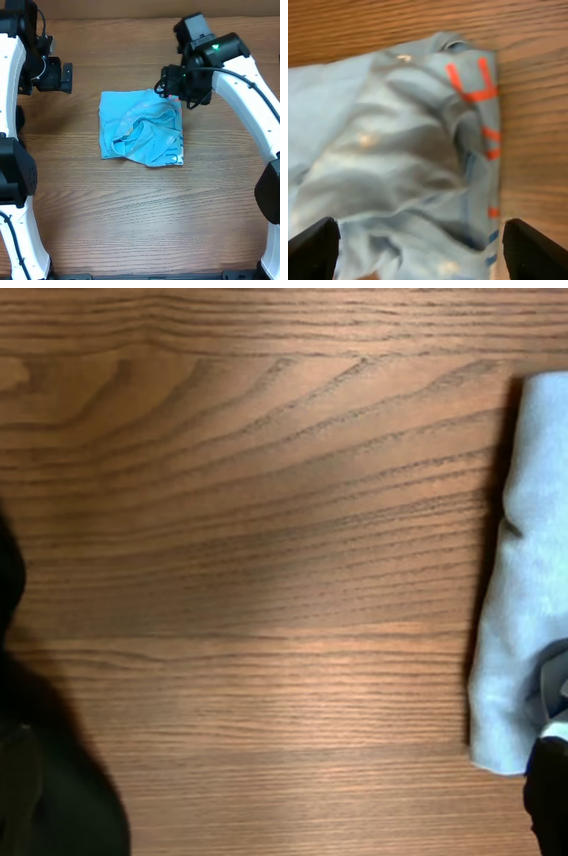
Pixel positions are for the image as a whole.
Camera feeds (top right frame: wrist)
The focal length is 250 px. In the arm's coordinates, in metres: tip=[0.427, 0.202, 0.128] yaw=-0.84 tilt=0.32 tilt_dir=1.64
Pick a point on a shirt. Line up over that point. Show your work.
Shirt: pixel (383, 148)
Going straight down, the gripper lands at: (454, 157)
Offset right in the image: about -0.050 m
Offset up in the image: about 0.007 m
Image right, in the arm's axes = (cos(yaw), sin(yaw)) = (cos(-0.84), sin(-0.84)) = (0.667, -0.745)
Image up, in the arm's axes = (-sin(yaw), cos(yaw)) = (0.745, 0.667)
Move = offset right * image right + offset up * image up = -0.050 * (0.667, -0.745) + 0.007 * (0.745, 0.667) = (-0.028, 0.042) m
New position = tip + move = (0.427, 0.202) + (-0.028, 0.042) = (0.399, 0.244) m
Length of the move = sqrt((-0.028)^2 + 0.042^2) = 0.050 m
Lined up to begin with (within 0.02 m)? 0.050 >= 0.02, so no
